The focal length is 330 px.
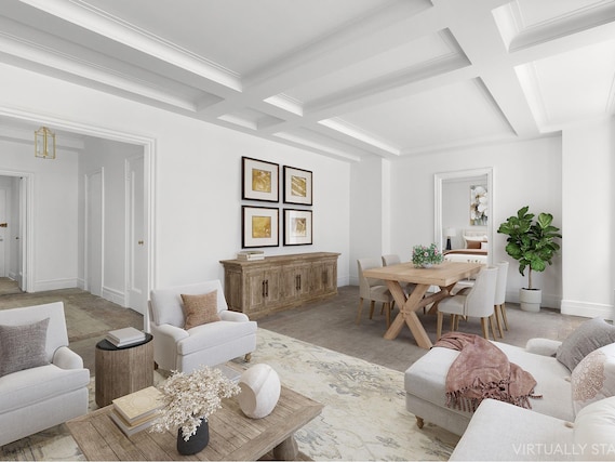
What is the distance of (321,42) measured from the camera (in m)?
2.86

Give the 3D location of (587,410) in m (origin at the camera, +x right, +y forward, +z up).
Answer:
(1.06, 1.25, -0.68)

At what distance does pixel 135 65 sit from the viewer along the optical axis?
3.15m

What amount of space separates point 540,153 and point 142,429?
6.45m

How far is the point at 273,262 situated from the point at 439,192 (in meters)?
3.65

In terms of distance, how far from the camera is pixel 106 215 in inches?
227

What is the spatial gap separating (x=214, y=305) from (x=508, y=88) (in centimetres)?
384

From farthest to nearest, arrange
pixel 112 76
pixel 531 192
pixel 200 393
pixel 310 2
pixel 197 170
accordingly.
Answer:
pixel 531 192
pixel 197 170
pixel 112 76
pixel 310 2
pixel 200 393

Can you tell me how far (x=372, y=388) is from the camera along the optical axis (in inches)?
104

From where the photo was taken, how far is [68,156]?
21.9 ft

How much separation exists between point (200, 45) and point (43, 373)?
9.02ft

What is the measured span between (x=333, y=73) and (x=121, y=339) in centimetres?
306

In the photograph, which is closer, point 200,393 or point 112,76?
point 200,393

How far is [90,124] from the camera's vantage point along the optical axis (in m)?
3.54

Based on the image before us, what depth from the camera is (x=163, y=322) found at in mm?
2992

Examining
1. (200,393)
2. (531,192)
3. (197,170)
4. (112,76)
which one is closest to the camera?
(200,393)

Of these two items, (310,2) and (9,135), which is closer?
(310,2)

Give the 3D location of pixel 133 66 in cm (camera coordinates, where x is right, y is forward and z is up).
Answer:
(-171, 330, 162)

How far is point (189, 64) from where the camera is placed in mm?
3152

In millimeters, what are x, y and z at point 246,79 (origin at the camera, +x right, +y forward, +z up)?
(-641, 3545, 1608)

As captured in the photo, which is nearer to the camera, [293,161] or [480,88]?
[480,88]

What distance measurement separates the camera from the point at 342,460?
1855 mm

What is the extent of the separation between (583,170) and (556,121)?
81 cm
